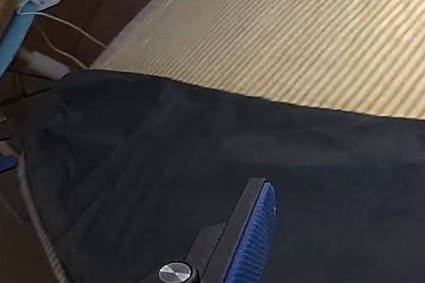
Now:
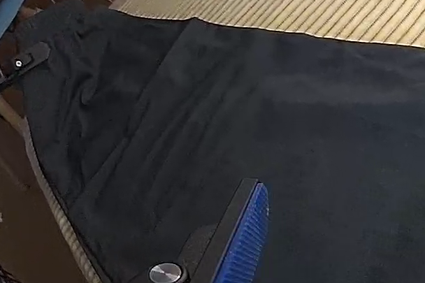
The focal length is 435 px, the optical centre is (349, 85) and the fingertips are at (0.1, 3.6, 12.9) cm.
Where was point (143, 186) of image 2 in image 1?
[121, 229]
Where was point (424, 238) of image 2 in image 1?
out of view
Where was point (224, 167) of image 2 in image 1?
[190, 218]
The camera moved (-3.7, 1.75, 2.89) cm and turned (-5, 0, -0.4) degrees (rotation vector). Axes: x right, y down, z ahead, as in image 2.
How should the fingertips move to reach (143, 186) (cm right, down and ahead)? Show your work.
Same point in image 1: (121, 229)
Lens distortion: too large to triangulate
Estimated depth ~ 28.6 cm
Right of the camera ~ -15.1 cm
Down from the camera ~ 7.4 cm
From the fingertips = (right, down, depth) - fingertips = (-15.1, 7.4, 28.6) - (0.1, 3.6, 12.9) = (-15.2, 3.8, 15.7) cm
Between the fingers? no
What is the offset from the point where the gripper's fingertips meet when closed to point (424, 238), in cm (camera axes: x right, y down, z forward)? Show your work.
Same point in image 1: out of view, so can't triangulate
Estimated depth ~ 21.0 cm
Right of the camera ~ 3.8 cm
Down from the camera ~ 7.8 cm
From the fingertips = (right, down, depth) - fingertips = (3.8, 7.8, 21.0) - (0.1, 3.6, 12.9) = (3.7, 4.2, 8.1) cm
Between the fingers? no
